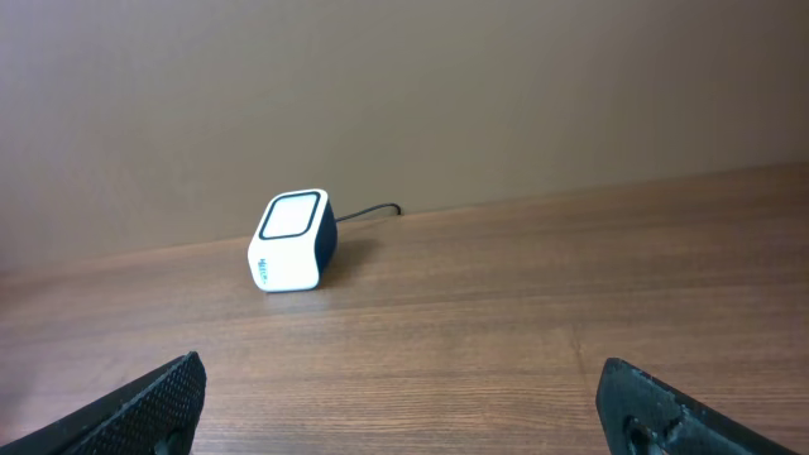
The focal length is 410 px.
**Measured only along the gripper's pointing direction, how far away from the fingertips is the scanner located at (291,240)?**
14.5 inches

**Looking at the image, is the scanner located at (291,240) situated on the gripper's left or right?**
left

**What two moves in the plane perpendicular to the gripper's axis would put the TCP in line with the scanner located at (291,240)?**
left 5.3 inches / down 5.9 inches

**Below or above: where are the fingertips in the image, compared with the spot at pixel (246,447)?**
above

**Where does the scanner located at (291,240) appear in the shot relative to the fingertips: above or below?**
above

